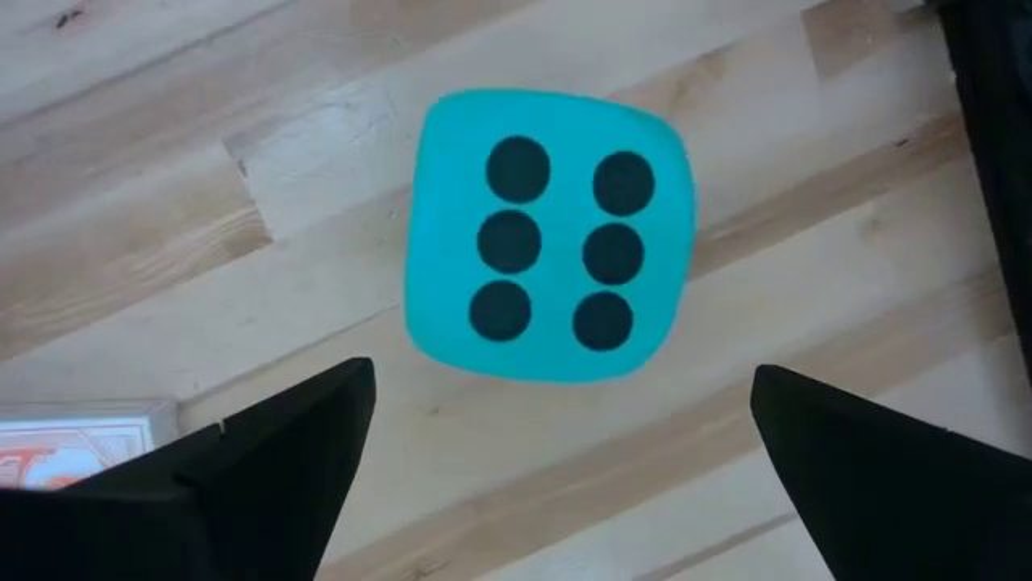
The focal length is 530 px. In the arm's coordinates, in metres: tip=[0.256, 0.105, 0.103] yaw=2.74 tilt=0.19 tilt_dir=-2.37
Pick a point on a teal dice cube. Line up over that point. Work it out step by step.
Teal dice cube: at (549, 234)
Spot straight below the gripper: (544, 334)
Error right in the image ≈ 0.001 m
Error up in the image ≈ 0.028 m
Image right, in the arm's axes = (cos(yaw), sin(yaw)) = (cos(2.74), sin(2.74)) = (-0.920, 0.391)
Image up, in the arm's axes = (-sin(yaw), cos(yaw)) = (-0.391, -0.920)
Move = error right * image right + error up * image up = 0.001 * (-0.920, 0.391) + 0.028 * (-0.391, -0.920) = (-0.012, -0.025) m
Goal = tip + move = (0.256, 0.105) + (-0.012, -0.025) = (0.244, 0.080) m
Distance to move = sqrt((-0.012)^2 + (-0.025)^2) = 0.028 m
Lined up before moving (within 0.02 m)? 0.028 >= 0.02, so no
